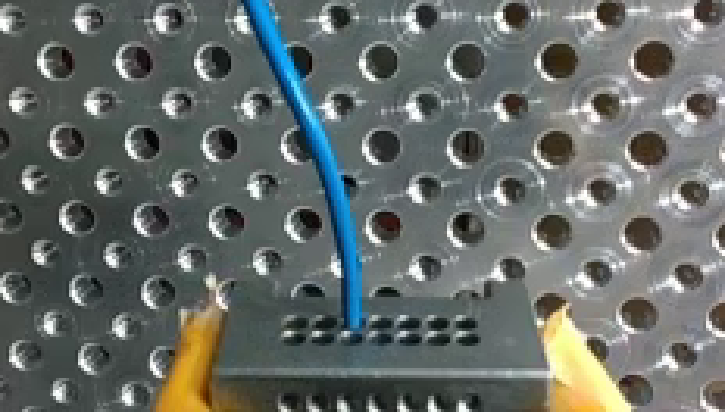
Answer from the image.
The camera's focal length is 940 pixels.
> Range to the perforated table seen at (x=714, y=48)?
20.2 centimeters
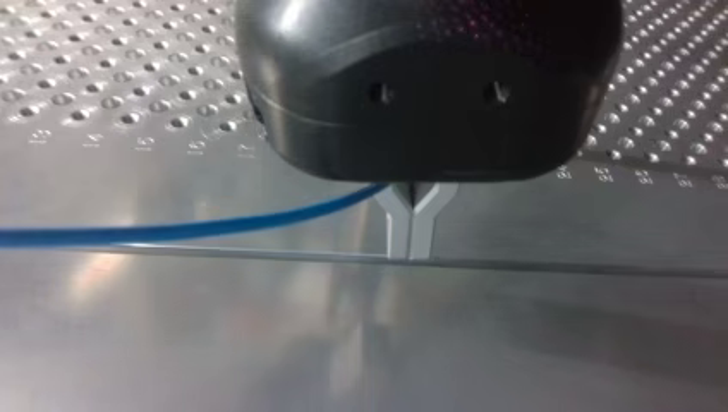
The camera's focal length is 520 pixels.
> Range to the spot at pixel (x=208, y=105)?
23.4 centimeters
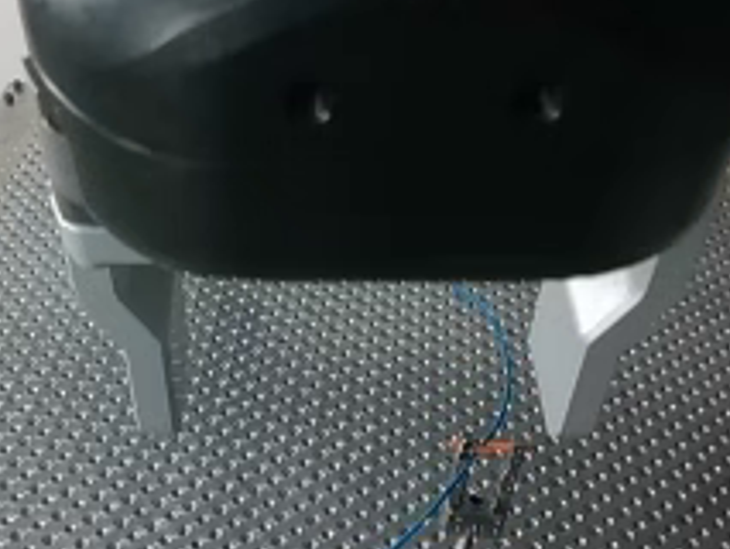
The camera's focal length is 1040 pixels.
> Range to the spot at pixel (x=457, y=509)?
52.1 centimeters
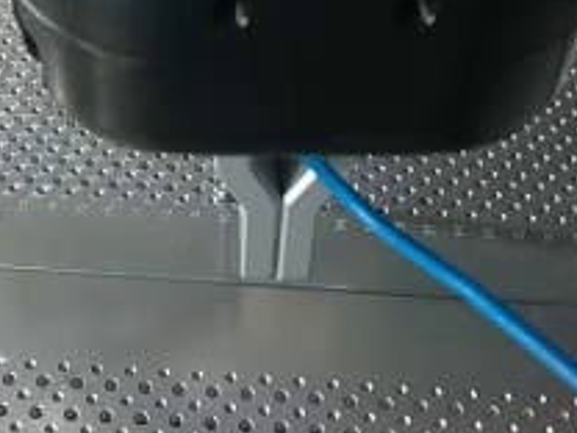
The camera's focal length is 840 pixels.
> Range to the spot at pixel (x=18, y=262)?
53.6 centimeters
